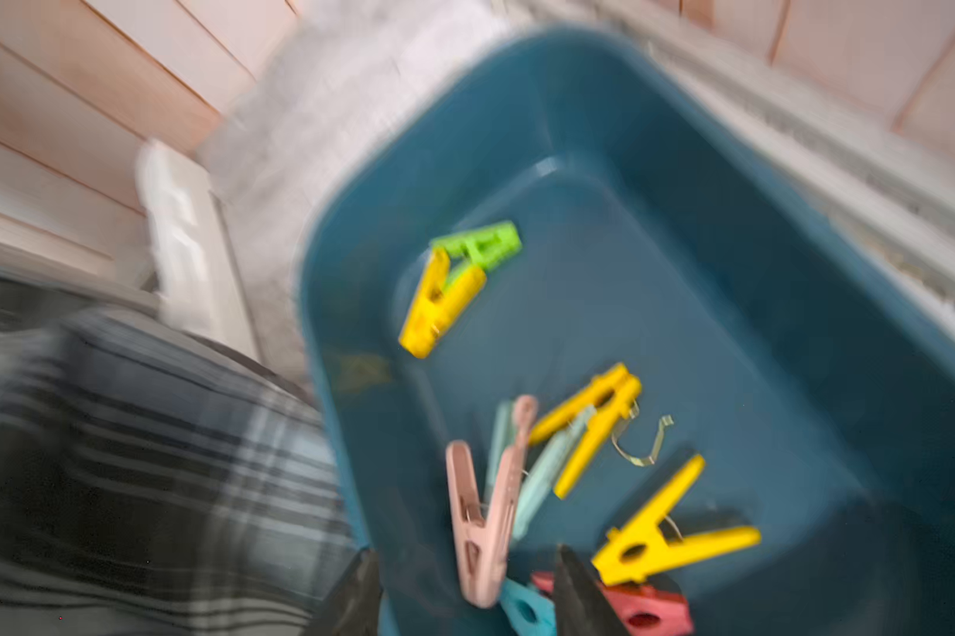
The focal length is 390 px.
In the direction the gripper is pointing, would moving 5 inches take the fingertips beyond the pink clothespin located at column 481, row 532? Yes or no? Yes
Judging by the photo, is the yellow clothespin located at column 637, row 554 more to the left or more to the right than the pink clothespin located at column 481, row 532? Right
